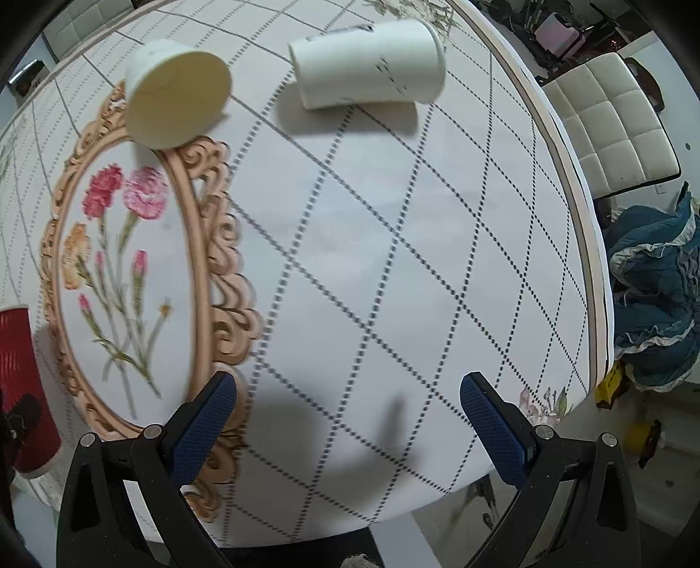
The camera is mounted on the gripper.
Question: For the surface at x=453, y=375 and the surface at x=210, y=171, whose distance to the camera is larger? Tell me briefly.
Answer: Looks like the surface at x=453, y=375.

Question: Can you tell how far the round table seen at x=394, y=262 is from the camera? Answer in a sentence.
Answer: The camera is 6.3 inches from the round table seen at x=394, y=262.

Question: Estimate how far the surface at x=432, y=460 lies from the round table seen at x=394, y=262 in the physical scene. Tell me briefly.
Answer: 5.8 inches or so.

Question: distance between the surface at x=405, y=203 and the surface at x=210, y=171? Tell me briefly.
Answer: Looks like 5.0 inches.

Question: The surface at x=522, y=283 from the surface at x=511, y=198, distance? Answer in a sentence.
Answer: I get 2.7 inches.

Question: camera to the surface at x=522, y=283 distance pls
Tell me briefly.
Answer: Around 7.0 inches.

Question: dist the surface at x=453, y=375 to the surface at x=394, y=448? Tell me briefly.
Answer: roughly 2.5 inches

